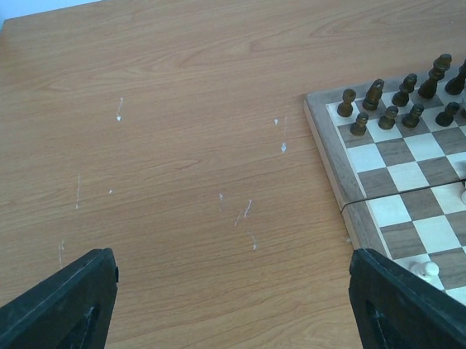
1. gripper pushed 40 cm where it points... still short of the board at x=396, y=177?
nope
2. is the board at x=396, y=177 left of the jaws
nope
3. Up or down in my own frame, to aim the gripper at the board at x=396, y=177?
down
